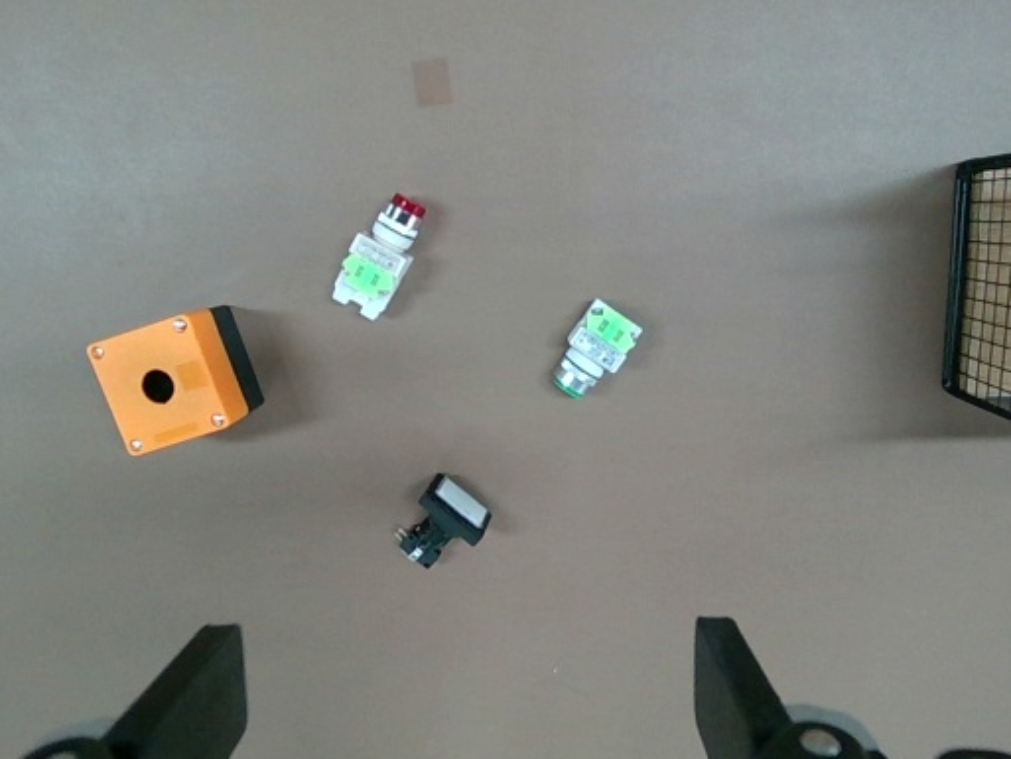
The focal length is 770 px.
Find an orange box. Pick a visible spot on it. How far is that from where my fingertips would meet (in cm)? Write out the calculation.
Where the fingertips would meet: at (474, 638), depth ≈ 16.4 cm
Orange box: at (176, 379), depth ≈ 48.2 cm
Ahead = object depth - fingertip depth = 48.2 - 16.4 = 31.8 cm
Right of the fingertips ≈ -20.9 cm
Down from the fingertips ≈ -4.3 cm
Straight-line distance = √(ahead² + right² + down²) = √(31.8² + (-20.9)² + (-4.3)²) = 38.3 cm
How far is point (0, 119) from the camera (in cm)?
51.9
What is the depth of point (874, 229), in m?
0.514
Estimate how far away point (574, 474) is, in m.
0.551
